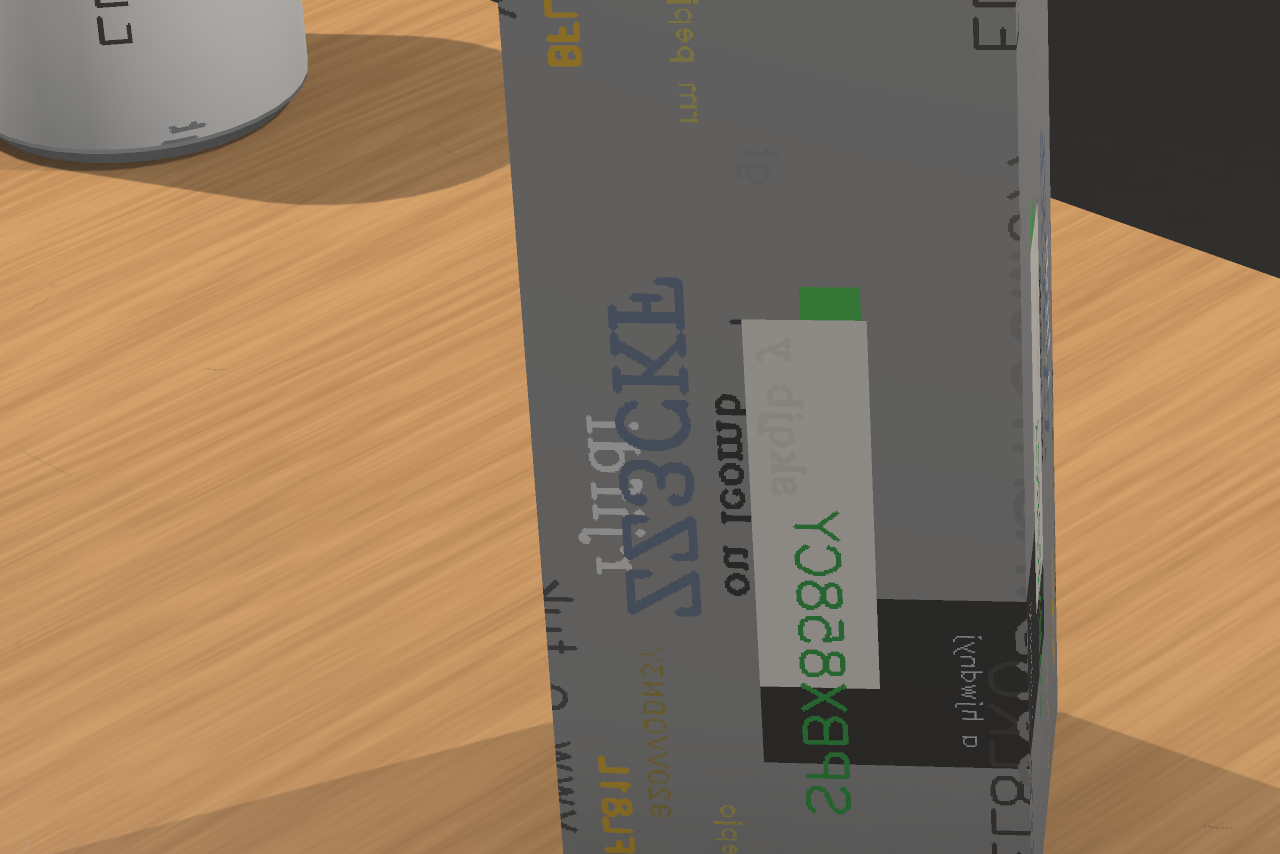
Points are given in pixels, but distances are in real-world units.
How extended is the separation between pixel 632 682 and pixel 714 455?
4.1 cm

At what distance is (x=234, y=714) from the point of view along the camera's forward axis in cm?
74.8

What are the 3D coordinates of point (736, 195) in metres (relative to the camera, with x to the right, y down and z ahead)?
(0.013, -0.032, 0.619)

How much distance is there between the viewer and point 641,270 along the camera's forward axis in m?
0.627

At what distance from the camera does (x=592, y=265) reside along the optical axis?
0.628 meters

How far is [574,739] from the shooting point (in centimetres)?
66.6

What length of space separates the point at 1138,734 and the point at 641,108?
0.547 ft

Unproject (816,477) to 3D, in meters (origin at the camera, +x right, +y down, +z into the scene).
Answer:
(0.025, 0.007, 0.639)

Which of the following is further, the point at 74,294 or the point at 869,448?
the point at 74,294

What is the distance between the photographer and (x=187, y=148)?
945mm

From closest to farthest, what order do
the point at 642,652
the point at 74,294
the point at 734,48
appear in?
the point at 734,48, the point at 642,652, the point at 74,294

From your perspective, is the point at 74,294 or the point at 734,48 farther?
the point at 74,294

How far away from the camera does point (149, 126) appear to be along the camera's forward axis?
0.938 m

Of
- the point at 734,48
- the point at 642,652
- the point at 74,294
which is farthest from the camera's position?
the point at 74,294

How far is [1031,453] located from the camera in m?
0.651

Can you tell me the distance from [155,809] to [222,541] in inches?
3.42

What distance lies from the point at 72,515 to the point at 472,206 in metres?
0.140

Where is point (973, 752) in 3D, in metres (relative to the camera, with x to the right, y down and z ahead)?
(0.049, 0.048, 0.657)

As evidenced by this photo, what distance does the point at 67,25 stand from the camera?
0.928m

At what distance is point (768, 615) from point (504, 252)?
259 mm

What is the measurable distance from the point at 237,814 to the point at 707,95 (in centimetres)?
17.0

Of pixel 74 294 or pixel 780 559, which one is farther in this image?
pixel 74 294

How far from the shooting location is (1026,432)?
0.639 metres
